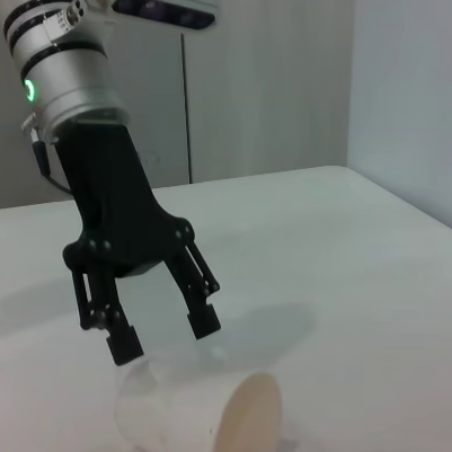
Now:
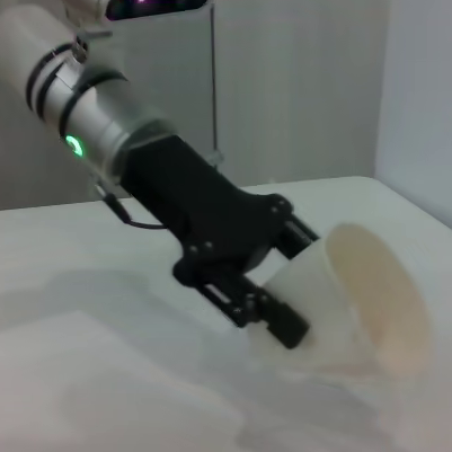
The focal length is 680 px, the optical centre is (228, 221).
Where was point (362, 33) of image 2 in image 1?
[328, 28]
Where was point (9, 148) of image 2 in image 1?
out of view
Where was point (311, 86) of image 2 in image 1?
[281, 81]
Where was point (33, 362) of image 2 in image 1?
[25, 353]
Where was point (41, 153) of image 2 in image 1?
[14, 159]
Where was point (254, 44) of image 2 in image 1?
[223, 43]
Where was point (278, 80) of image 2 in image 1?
[249, 77]
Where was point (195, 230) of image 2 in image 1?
moved
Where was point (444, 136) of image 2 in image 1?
[411, 123]
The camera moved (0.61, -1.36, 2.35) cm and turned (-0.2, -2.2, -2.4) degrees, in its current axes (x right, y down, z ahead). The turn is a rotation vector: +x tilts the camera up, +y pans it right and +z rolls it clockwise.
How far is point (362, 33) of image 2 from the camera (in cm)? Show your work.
Match in image 1: (328, 28)
Lens distortion: small
Corrected for the turn = (328, 28) rotated by (0.2, 2.2, 2.4) degrees = (363, 29)
Disparity in y = 29 - 33 = -4 px, too small to triangulate
Depth: about 128.8 cm
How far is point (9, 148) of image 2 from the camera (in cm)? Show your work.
Match in image 1: out of view, so can't triangulate
Depth: about 190.4 cm
